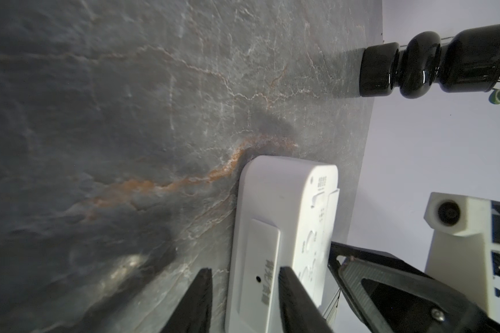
(1) Ignoring left-right and up-down, how far ahead of the fingers along the gripper's axis is the black pot located at 466,63? No need to be exact. Tell me briefly.
Solution: That'd be 27 cm.
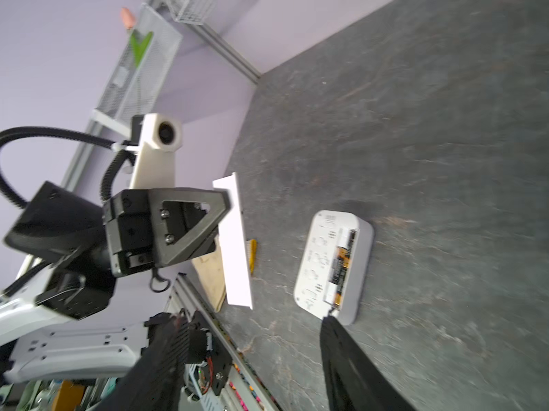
(2) Ignoring left-right and up-down, how far ahead of the fingers along the gripper's axis is the thin white plastic strip located at 230,226? No need to be exact. Tell me briefly.
Solution: That'd be 8 cm.
